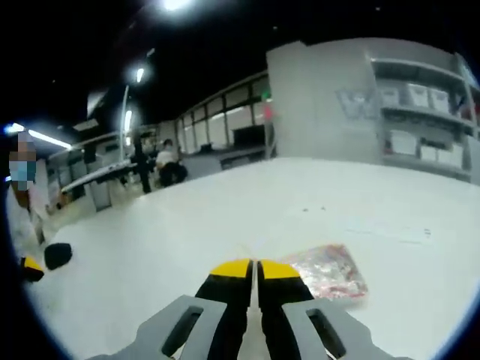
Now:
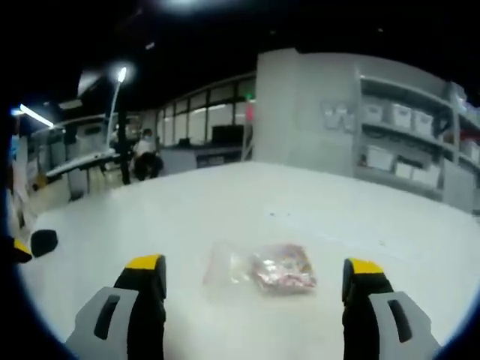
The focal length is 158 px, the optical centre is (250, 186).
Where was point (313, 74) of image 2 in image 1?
[323, 64]
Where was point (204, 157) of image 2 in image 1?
[228, 161]
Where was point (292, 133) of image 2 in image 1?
[313, 127]
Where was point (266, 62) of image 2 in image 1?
[276, 59]
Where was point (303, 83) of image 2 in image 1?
[316, 75]
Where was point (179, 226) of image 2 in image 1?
[201, 232]
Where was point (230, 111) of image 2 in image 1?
[248, 113]
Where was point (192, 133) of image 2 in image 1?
[213, 138]
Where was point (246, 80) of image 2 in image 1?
[257, 80]
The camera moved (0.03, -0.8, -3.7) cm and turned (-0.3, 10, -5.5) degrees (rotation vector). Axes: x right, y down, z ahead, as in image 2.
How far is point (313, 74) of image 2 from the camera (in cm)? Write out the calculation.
In image 1: (323, 64)
Lens distortion: too large to triangulate
Depth: about 221.7 cm
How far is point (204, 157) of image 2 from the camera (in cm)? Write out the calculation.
In image 1: (228, 161)
Lens distortion: small
With the camera's turn undone = (228, 161) rotated by (0.3, -10, 5.5) degrees = (202, 156)
Disparity in x = 202 - 204 = -2 px, too small to triangulate
Depth: about 225.5 cm
